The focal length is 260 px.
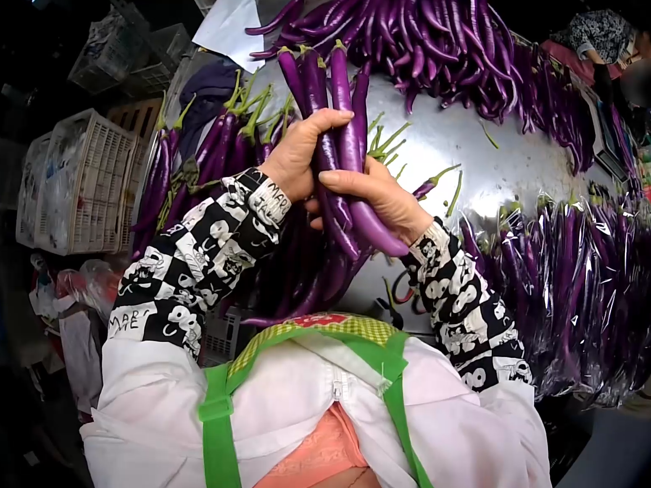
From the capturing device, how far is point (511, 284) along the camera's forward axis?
431 mm

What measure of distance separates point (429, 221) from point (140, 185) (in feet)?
2.155

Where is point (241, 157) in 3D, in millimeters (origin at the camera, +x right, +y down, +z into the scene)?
(-153, -159, 439)

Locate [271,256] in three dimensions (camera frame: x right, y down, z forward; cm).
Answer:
(-9.2, 2.2, 43.8)

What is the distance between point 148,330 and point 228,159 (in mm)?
360

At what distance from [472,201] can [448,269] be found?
361mm

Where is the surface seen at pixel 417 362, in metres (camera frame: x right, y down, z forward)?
(0.090, 0.116, 0.222)

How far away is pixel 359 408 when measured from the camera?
0.577 feet

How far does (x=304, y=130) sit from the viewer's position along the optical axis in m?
0.243

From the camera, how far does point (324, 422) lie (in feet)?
0.567

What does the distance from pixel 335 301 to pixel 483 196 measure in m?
0.435

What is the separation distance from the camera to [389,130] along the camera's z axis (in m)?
0.536

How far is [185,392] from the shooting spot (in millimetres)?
166

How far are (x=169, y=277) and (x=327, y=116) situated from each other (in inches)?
9.32

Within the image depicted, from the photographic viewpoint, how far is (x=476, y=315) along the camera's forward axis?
0.878ft

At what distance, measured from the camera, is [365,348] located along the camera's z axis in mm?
215

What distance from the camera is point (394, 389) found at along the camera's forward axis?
0.191 metres

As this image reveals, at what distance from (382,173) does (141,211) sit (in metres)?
0.577
